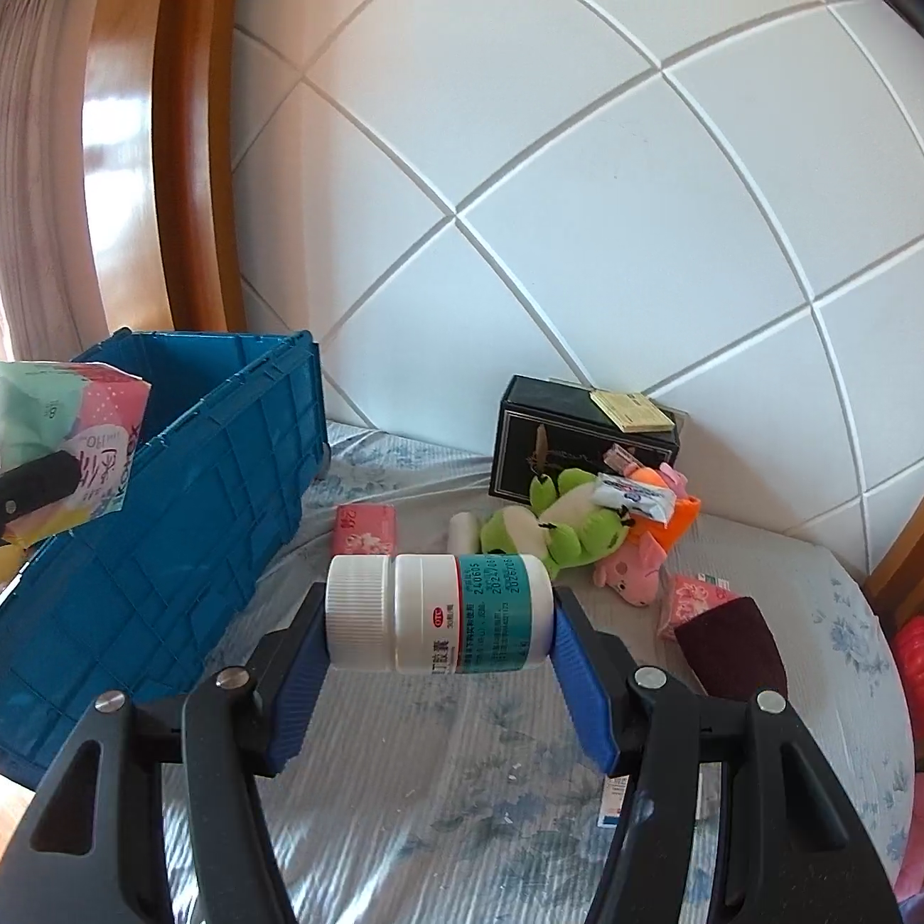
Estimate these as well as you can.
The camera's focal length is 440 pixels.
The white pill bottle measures 3.2 cm across.
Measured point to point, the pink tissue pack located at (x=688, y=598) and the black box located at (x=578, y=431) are 29.0 cm apart.
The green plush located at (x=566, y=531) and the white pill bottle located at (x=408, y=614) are 43.1 cm apart.
